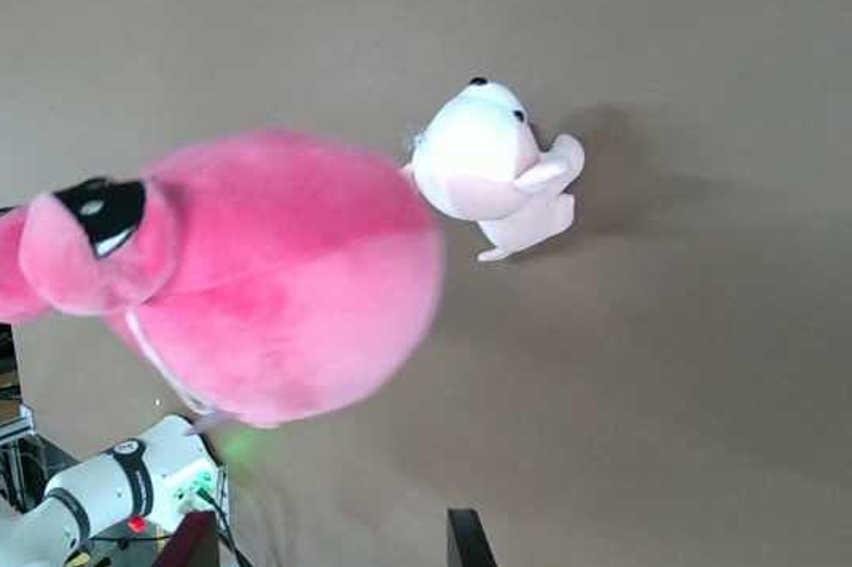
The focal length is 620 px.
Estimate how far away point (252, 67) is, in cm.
81.7
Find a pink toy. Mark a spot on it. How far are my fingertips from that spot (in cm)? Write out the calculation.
Where the fingertips would meet: pixel (331, 535), depth: about 16.4 cm
Pink toy: pixel (266, 265), depth: about 32.8 cm
Ahead = object depth - fingertip depth = 32.8 - 16.4 = 16.4 cm
Right of the fingertips: about -4.5 cm
Down from the fingertips: about -8.4 cm
Distance = sqrt(ahead^2 + right^2 + down^2) = sqrt(16.4^2 + (-4.5)^2 + (-8.4)^2) = 19.0 cm
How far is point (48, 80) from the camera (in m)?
1.126
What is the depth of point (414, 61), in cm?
67.4
